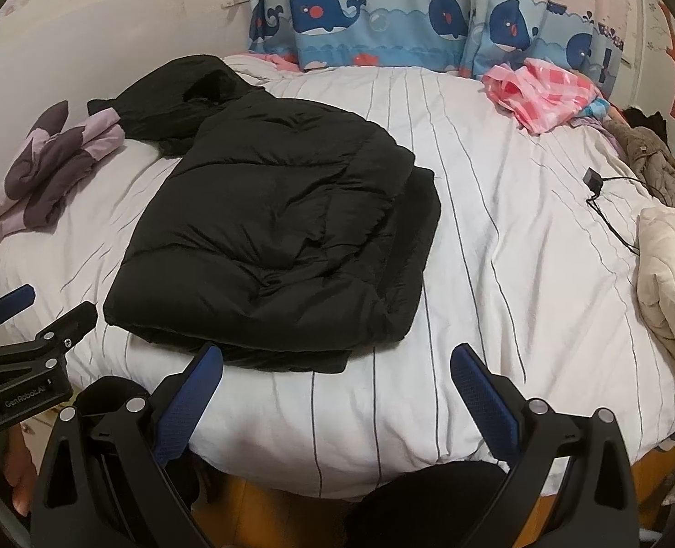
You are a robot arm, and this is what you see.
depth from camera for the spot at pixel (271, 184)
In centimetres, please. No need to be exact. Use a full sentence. The z-distance from the camera to the spot at pixel (271, 184) is 23 cm.
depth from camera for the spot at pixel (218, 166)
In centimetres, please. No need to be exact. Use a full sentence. The z-distance from the camera to the spot at pixel (218, 166) is 24 cm.
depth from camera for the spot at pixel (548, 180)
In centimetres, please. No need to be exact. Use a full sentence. The z-distance from the camera to the spot at pixel (548, 180) is 42 cm.
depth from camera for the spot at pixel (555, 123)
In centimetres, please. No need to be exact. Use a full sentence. The z-distance from the camera to the spot at pixel (555, 123) is 54 cm.
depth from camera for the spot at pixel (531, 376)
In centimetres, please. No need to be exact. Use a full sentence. The z-distance from the camera to the spot at pixel (531, 376) is 20 cm.
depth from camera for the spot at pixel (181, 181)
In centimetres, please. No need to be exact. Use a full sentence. The z-distance from the camera to the spot at pixel (181, 181) is 24 cm.
